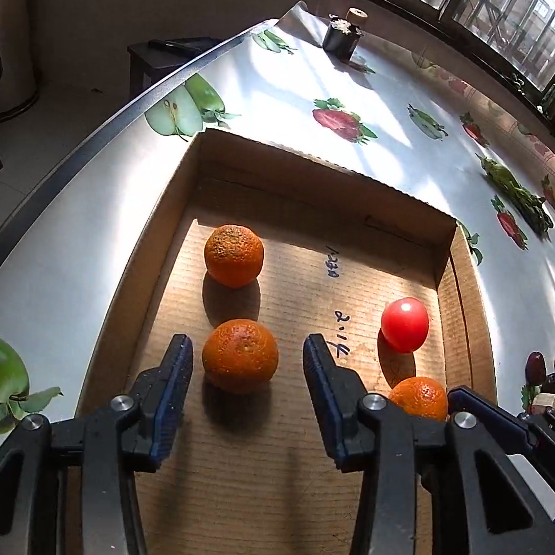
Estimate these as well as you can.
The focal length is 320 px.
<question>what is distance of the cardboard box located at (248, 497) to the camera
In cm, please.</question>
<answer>11.4cm</answer>
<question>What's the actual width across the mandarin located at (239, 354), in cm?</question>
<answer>3.2cm</answer>
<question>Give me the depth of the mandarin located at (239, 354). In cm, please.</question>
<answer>12.6cm</answer>
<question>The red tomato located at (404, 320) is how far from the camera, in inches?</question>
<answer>6.2in</answer>
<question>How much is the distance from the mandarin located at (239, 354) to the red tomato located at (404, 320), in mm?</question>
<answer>95mm</answer>
